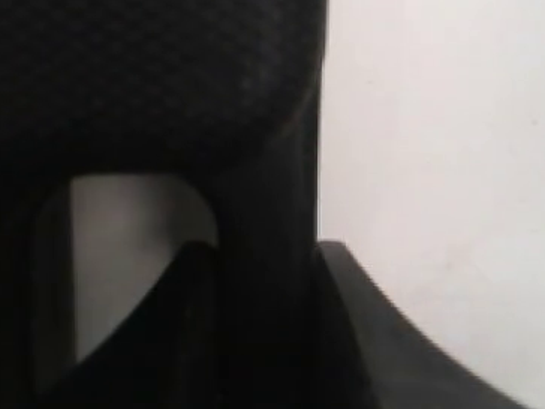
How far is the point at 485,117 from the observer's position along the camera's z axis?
0.140m

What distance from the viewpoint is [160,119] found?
0.081 meters

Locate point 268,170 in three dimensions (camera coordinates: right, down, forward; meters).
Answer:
(0.000, -0.004, 0.094)

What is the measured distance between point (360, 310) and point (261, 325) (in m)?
0.013

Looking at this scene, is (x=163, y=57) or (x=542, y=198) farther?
(x=542, y=198)

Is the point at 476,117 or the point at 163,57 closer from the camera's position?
the point at 163,57

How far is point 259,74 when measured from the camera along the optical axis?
0.081m

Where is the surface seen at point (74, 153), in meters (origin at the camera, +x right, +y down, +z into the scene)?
(-0.022, -0.006, 0.083)

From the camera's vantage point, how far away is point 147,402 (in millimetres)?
72

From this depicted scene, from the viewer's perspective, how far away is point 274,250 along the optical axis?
98 millimetres

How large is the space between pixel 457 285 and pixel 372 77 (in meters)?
0.046

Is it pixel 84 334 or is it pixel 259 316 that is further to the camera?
pixel 84 334

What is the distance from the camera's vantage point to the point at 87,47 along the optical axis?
3.07 inches

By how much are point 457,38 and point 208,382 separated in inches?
3.36

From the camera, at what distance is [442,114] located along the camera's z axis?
0.139m

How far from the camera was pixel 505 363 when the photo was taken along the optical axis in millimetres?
158

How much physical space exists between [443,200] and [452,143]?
11mm

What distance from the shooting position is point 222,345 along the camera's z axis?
0.084 meters

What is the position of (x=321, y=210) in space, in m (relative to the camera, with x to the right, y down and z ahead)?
(0.009, 0.001, 0.143)

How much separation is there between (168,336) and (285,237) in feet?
0.069

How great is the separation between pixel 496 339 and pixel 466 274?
16mm
